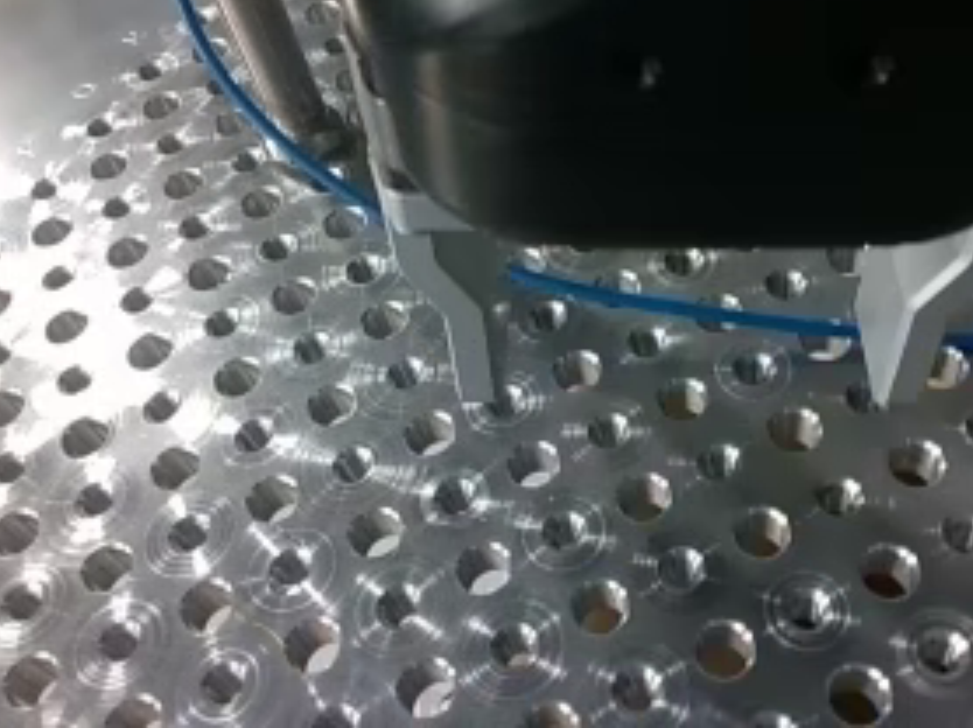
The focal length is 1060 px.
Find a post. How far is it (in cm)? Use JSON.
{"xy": [257, 22], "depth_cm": 20.1}
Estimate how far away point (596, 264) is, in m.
0.20
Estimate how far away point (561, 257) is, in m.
0.21
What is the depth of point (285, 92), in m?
0.22
